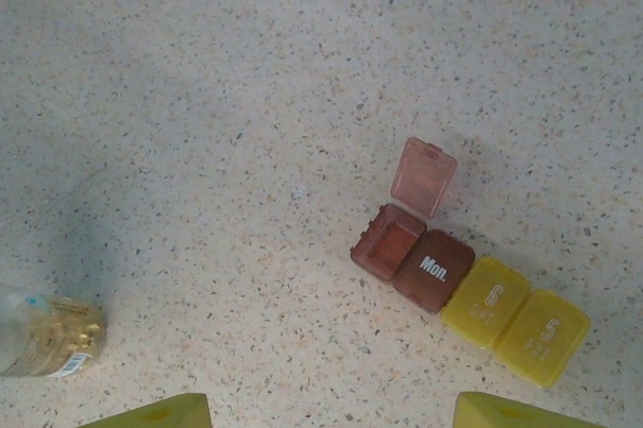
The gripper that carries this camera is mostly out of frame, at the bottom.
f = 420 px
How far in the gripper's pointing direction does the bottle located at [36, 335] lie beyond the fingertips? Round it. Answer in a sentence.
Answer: Counting only the direction the gripper points, the bottle located at [36, 335] is ahead of the jaw tips by 11 centimeters.
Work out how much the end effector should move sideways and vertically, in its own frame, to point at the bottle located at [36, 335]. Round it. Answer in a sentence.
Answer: The alignment correction needed for the bottle located at [36, 335] in gripper coordinates is 16 centimeters left and 6 centimeters down.
